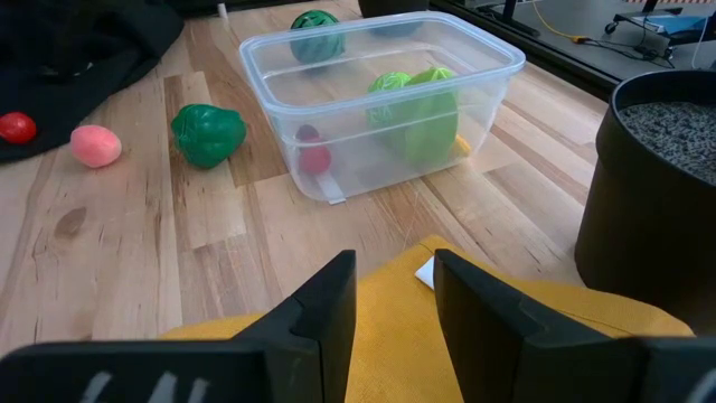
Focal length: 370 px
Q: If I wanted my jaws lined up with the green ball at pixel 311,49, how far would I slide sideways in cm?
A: left 5.1
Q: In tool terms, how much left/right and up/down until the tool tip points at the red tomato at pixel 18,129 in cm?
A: left 29.3 and up 0.8
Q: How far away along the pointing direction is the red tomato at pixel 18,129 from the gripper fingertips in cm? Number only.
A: 20.5
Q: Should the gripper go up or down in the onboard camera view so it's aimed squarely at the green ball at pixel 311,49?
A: up
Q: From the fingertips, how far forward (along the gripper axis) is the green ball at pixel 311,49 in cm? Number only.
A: 21.5
